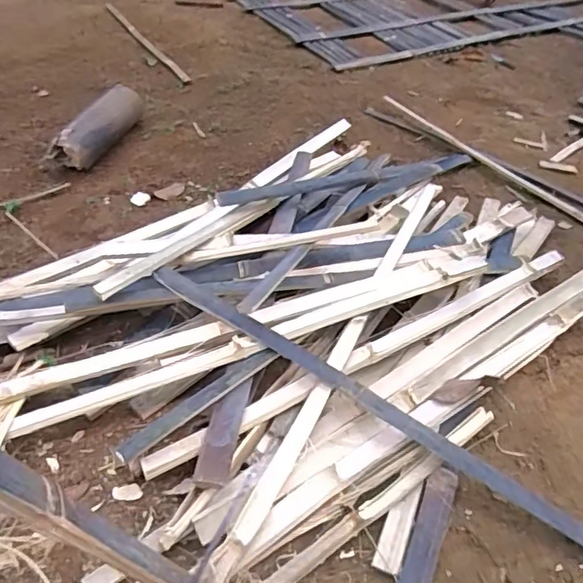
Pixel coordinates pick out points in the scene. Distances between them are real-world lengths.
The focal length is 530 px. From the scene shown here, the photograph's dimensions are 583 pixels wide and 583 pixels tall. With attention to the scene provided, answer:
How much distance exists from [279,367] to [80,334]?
372mm

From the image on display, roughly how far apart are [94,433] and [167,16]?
2014mm

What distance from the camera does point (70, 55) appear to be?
1.868 meters

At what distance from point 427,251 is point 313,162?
18.30 inches

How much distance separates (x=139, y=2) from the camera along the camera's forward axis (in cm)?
238.3

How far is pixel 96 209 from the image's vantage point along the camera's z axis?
1215 mm

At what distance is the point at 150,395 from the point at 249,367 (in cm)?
17.1

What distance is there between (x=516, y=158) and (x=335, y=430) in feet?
3.761

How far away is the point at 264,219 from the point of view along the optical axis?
3.939ft

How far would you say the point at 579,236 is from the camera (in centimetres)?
128.4

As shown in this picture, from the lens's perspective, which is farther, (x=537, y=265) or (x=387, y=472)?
(x=537, y=265)

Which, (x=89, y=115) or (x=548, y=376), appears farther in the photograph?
(x=89, y=115)

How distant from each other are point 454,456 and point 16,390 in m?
0.653

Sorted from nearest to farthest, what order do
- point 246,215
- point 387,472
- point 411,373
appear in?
point 387,472
point 411,373
point 246,215

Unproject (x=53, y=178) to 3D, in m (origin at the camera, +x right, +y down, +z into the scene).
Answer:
(-0.603, -0.285, 1.305)

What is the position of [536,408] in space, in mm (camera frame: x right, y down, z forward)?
(411, 196, 903)

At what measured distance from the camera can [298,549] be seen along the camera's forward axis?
0.715 m

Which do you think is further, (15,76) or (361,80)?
(361,80)

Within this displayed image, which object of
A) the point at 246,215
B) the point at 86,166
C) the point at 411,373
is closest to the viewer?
the point at 411,373

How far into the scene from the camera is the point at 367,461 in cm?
78.4

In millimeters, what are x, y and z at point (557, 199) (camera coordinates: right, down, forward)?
(701, -244, 1401)

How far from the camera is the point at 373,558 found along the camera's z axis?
0.721 metres

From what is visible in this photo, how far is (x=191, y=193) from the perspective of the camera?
1320 millimetres
